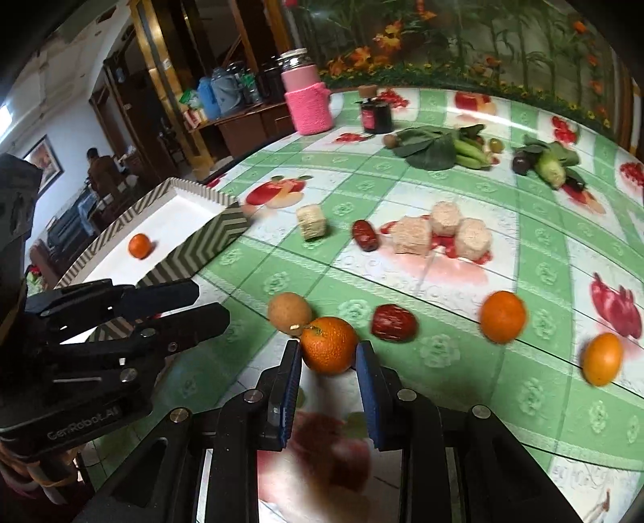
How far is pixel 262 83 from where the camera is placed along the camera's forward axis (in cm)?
108.5

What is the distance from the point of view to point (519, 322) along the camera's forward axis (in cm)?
10.5

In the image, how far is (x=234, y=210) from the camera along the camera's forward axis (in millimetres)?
223

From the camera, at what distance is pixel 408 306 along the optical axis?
152 mm

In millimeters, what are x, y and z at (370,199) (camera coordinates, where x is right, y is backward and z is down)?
(47, -235, -87)

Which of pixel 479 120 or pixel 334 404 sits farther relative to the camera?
pixel 479 120

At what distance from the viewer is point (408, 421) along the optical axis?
6.7cm

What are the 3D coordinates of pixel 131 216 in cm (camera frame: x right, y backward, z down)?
(-30.7, -29.7, -11.2)

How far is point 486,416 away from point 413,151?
307 millimetres

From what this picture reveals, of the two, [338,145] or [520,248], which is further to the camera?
[338,145]

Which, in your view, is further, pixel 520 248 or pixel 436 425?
pixel 520 248

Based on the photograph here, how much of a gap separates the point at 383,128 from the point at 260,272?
343 mm

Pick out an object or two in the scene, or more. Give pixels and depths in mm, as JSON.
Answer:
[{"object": "tan round fruit", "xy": [289, 313], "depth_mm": 142}, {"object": "orange", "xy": [329, 351], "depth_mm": 115}, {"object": "red date", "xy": [393, 323], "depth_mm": 131}]

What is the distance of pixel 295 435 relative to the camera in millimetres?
114

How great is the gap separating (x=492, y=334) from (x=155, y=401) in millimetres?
231

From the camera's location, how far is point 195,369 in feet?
0.498

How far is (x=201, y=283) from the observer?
0.210m

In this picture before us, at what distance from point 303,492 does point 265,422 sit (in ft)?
0.213
